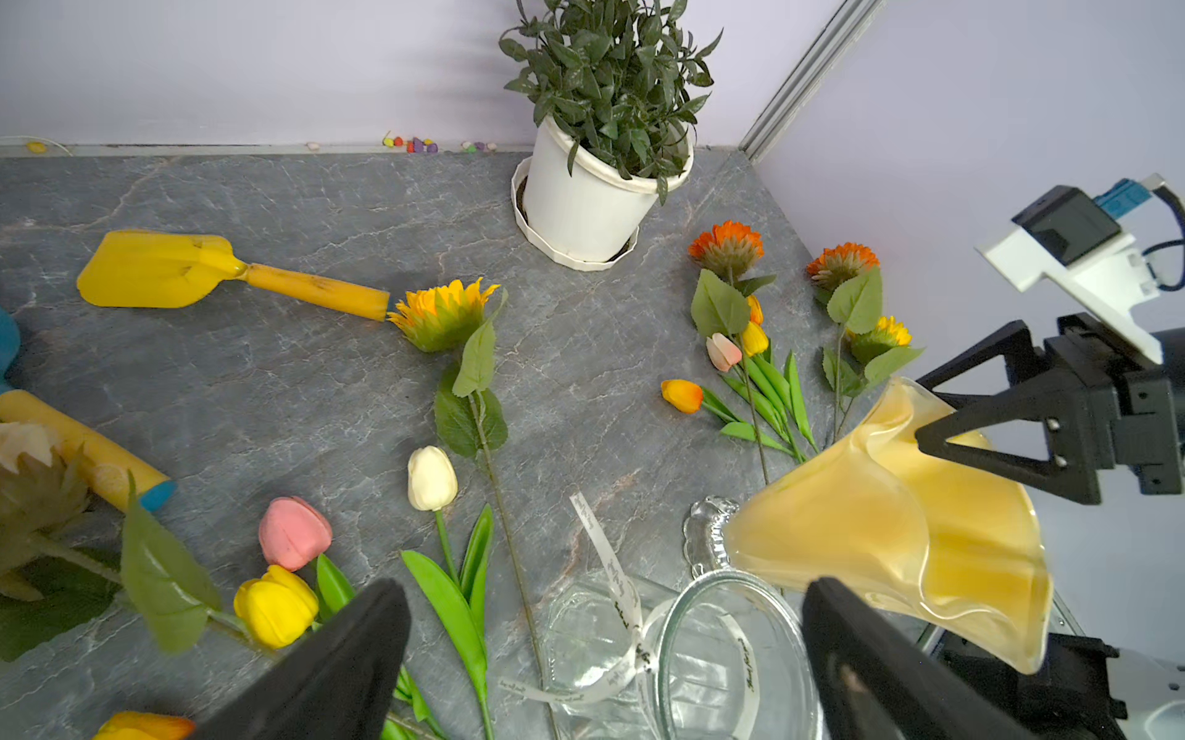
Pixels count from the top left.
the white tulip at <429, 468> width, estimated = 3 centimetres
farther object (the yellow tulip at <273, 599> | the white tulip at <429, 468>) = The white tulip
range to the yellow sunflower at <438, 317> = 34 centimetres
